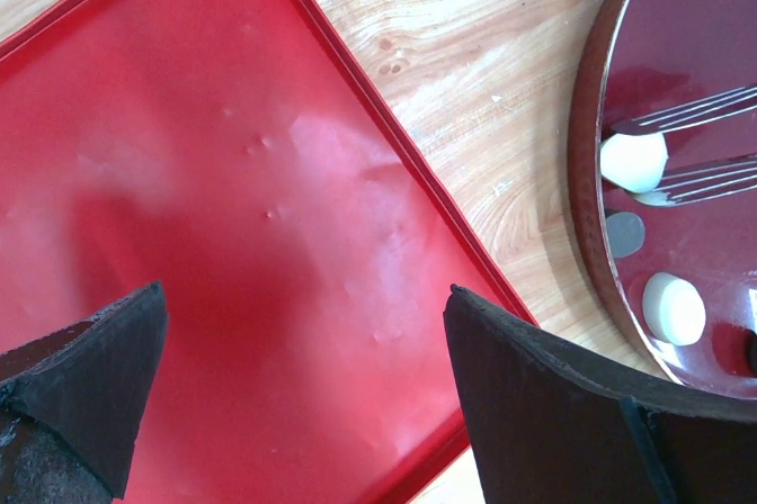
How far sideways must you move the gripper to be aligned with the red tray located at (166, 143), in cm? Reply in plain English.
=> The left/right displacement of the red tray located at (166, 143) relative to the tool tip is 5.5 centimetres left.
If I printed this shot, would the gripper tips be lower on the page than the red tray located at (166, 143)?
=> Yes.
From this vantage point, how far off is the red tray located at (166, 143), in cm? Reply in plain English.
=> The red tray located at (166, 143) sits 19.1 centimetres from the camera.
